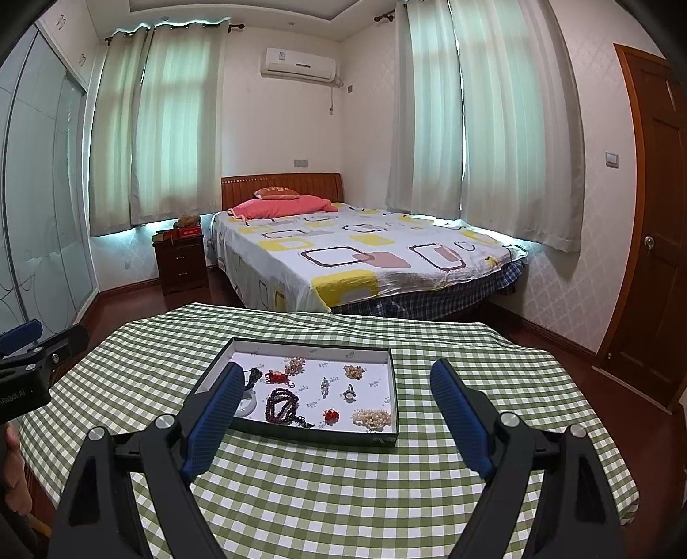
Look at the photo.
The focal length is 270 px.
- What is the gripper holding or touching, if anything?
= The gripper doesn't appear to be holding anything.
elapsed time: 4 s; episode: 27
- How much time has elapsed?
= 4 s
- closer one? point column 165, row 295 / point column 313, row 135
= point column 165, row 295
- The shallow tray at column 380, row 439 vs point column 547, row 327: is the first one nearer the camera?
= yes
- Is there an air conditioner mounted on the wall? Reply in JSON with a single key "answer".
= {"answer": "yes"}
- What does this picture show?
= A bedroom with a bed and curtained windows, seen from behind a table with a green checked cloth and a shallow box of jewelry, with dark gripper arms in the foreground.
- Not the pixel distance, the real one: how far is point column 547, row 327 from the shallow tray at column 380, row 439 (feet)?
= 5.4
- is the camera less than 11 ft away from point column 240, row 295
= yes
